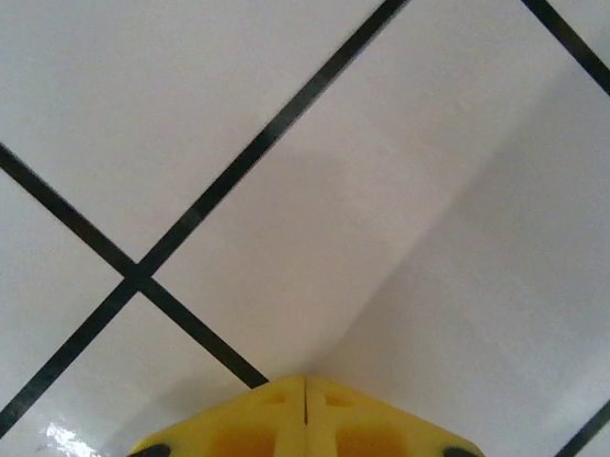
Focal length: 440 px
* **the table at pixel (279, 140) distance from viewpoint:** 0.091m
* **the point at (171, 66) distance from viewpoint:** 0.089m
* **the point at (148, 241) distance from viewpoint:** 0.090m
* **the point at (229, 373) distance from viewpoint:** 0.093m
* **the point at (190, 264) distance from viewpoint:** 0.091m
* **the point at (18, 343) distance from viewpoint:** 0.089m
